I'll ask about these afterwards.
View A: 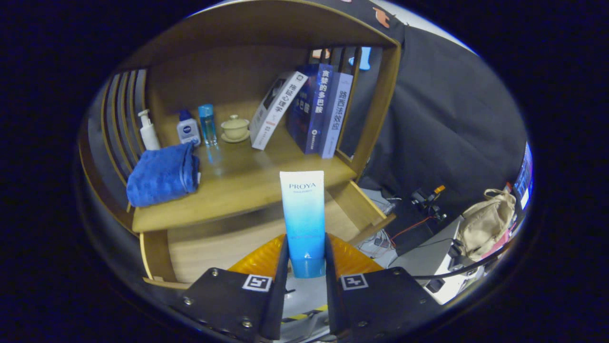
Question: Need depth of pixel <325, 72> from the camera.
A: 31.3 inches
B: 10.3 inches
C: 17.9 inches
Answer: B

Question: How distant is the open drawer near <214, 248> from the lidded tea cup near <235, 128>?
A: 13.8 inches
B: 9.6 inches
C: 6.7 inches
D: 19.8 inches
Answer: A

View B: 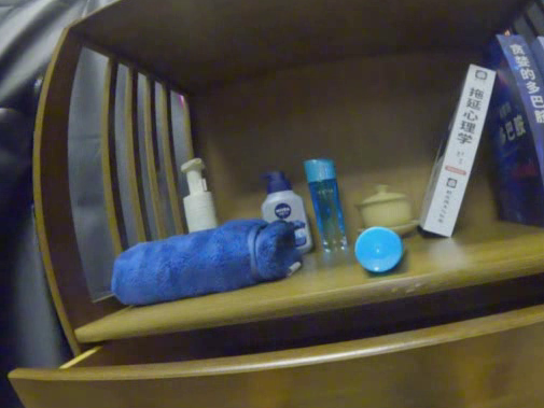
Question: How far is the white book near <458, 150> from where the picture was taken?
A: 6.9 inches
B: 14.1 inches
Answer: B

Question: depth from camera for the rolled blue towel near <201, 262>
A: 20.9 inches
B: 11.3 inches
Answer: B

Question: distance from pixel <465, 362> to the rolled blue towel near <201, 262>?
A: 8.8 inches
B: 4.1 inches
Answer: A

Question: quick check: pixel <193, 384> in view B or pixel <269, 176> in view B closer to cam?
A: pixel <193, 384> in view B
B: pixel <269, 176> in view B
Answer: A

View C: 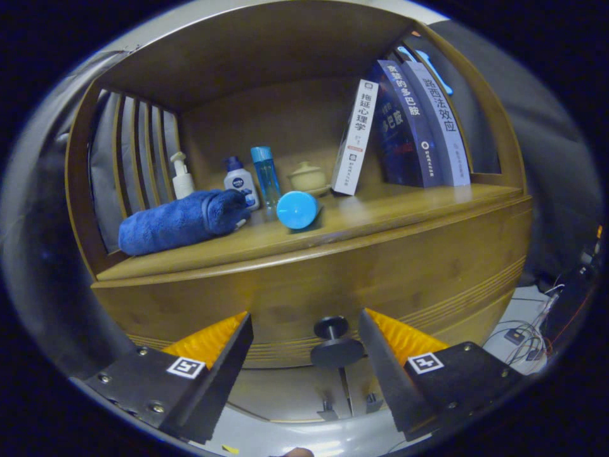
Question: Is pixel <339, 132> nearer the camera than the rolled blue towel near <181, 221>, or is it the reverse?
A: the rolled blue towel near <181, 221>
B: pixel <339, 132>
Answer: A

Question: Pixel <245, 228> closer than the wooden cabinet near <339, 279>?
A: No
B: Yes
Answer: A

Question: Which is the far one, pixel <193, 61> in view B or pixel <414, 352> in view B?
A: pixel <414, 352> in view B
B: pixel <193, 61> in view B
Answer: B

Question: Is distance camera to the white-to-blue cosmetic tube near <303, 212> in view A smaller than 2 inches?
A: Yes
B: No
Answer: B

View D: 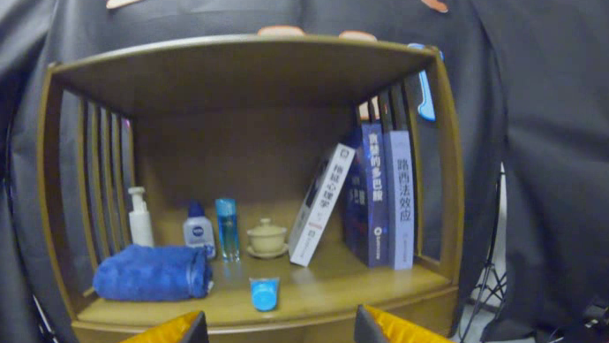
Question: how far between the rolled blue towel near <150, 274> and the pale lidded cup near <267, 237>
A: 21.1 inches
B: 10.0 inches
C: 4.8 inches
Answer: B

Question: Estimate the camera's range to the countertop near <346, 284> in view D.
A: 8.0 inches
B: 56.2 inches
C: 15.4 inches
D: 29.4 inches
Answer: C

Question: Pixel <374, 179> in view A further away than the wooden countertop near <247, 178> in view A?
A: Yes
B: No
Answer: A

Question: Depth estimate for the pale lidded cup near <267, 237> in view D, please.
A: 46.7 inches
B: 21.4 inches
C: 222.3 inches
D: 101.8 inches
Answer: B

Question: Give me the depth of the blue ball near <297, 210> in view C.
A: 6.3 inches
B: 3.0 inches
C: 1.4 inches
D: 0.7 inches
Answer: A

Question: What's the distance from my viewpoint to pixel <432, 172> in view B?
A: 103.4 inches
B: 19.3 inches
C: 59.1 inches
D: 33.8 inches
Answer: B

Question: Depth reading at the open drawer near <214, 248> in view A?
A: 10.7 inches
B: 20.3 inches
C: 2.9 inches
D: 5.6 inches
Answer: A

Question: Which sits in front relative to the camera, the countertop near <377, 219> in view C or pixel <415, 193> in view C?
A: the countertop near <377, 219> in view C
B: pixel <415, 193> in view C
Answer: A

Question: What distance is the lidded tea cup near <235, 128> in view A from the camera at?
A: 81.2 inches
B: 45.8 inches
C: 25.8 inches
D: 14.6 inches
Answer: D

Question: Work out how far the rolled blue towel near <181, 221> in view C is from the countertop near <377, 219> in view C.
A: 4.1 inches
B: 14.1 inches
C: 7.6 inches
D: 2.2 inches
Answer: C

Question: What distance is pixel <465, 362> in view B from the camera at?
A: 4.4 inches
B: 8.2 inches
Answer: A

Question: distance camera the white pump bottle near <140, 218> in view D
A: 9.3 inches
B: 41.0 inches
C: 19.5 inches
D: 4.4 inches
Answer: C

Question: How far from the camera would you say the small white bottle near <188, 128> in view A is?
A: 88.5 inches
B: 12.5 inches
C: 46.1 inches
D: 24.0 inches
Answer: B

